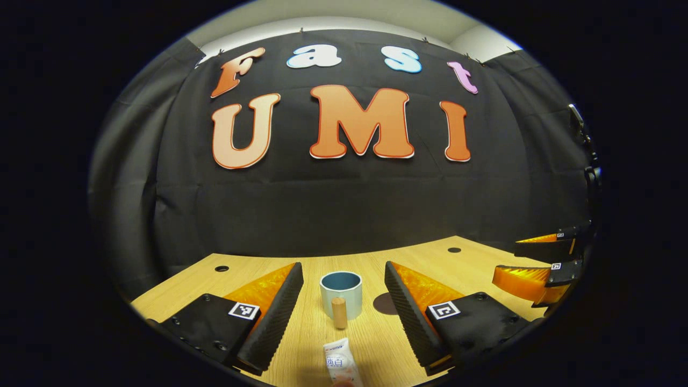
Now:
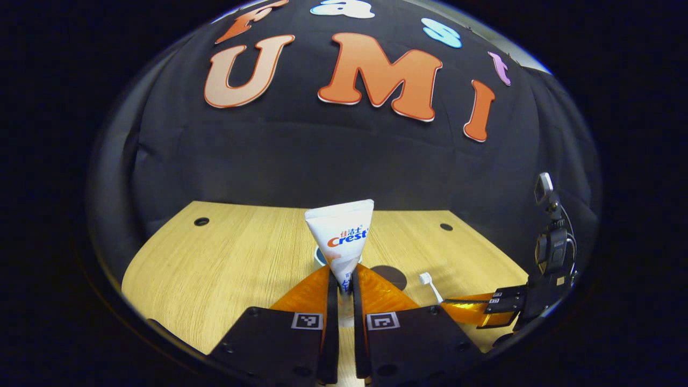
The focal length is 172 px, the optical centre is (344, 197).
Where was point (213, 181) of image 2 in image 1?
[229, 233]
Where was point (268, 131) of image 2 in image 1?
[274, 188]
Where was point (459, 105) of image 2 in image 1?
[434, 132]
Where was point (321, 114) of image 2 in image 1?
[316, 169]
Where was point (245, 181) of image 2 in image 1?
[259, 233]
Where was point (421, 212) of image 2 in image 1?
[428, 243]
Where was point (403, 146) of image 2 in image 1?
[392, 185]
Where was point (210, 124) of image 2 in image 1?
[225, 183]
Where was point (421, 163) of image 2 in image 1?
[413, 197]
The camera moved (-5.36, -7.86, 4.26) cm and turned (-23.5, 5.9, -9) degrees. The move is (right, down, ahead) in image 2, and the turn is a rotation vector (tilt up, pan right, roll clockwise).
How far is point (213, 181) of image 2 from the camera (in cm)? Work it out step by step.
Same point in image 1: (229, 233)
Lens distortion: too large to triangulate
Depth by eye ~ 49.7 cm
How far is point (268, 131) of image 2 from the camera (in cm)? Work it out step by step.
Same point in image 1: (274, 188)
Lens distortion: too large to triangulate
Depth by eye ~ 45.6 cm
